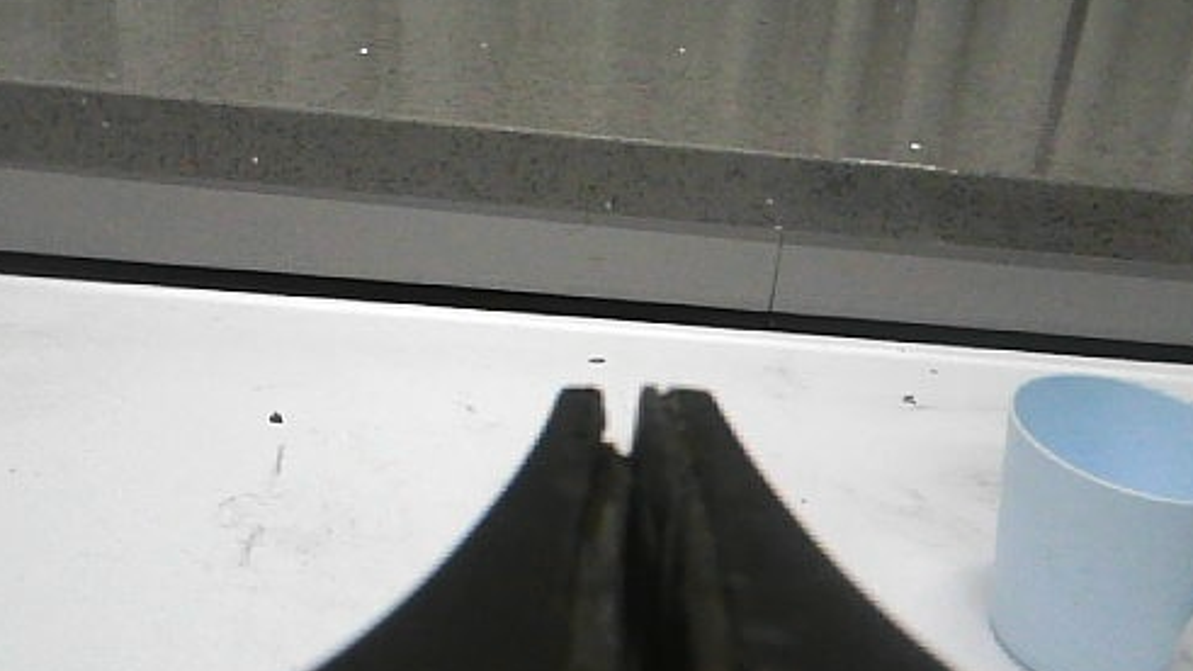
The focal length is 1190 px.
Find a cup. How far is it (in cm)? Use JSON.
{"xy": [1121, 528], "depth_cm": 35.6}
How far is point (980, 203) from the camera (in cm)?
58.5
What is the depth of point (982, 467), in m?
0.511
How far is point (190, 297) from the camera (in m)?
0.576
